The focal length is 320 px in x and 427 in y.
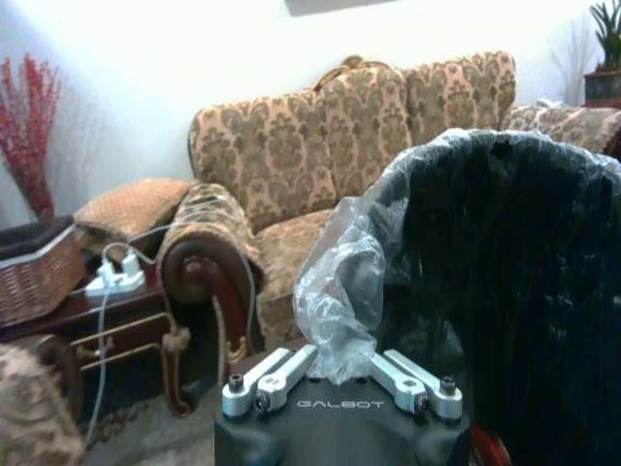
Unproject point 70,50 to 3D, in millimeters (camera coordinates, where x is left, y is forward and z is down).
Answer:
(1329, 1707, -751)

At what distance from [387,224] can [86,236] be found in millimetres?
1704

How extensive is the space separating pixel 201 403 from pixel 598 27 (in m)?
3.398

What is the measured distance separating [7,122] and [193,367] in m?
1.313

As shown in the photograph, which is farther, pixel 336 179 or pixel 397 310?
pixel 336 179

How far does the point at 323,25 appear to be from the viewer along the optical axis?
2.002 m

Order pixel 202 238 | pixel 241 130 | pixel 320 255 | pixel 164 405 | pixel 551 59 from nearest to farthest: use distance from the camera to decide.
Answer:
1. pixel 320 255
2. pixel 202 238
3. pixel 164 405
4. pixel 241 130
5. pixel 551 59

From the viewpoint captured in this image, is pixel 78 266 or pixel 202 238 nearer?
pixel 202 238

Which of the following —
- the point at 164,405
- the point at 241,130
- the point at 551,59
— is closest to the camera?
the point at 164,405

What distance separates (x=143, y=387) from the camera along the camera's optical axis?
56.16 inches

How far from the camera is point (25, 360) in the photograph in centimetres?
70.6

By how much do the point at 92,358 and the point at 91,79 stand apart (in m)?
1.193

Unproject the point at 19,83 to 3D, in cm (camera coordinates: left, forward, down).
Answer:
(155.6, 166.1, -60.2)

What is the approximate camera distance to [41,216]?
5.528 feet

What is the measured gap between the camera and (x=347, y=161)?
6.164ft

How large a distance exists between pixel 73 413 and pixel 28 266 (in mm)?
626

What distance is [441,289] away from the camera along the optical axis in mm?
241

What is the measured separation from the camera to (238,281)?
1.251m

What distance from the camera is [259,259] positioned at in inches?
55.51

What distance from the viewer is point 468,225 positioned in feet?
0.762

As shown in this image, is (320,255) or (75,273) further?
(75,273)

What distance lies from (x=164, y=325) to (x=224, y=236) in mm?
402

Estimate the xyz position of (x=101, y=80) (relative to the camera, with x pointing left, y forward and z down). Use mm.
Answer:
(1203, 1769, -656)
